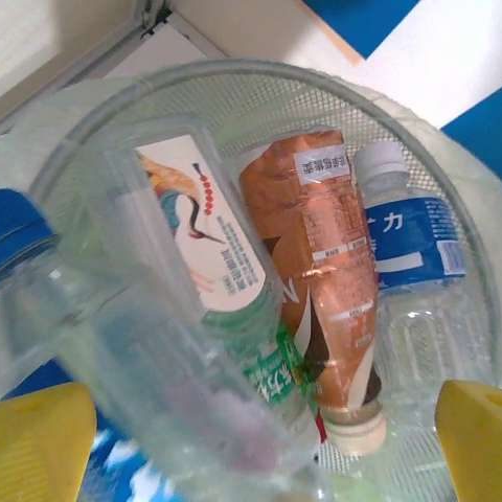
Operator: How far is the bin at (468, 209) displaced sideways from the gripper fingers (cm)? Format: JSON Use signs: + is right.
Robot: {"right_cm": 12.8}
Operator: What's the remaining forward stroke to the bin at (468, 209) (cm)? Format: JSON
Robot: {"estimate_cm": 17.2}
